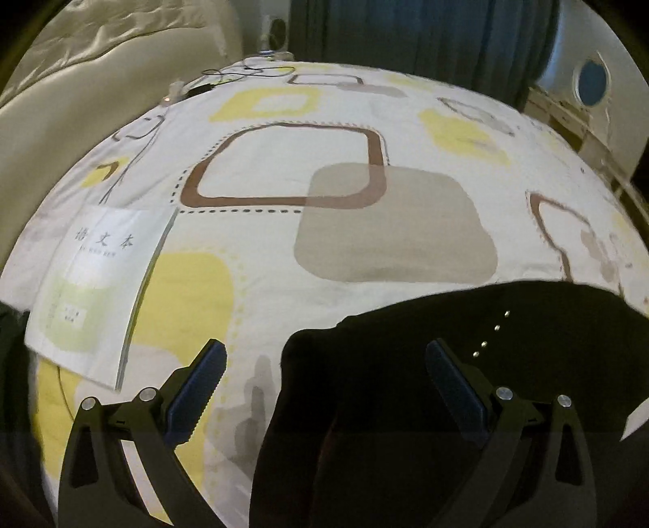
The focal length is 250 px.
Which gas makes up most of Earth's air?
Nitrogen
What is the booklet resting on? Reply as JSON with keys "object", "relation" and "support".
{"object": "booklet", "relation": "on", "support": "bed"}
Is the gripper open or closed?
The gripper is open.
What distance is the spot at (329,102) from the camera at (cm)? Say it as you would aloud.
Fifty centimetres.
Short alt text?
Gripper over dark clothing on a patterned bed
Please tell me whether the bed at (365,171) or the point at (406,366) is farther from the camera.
The bed.
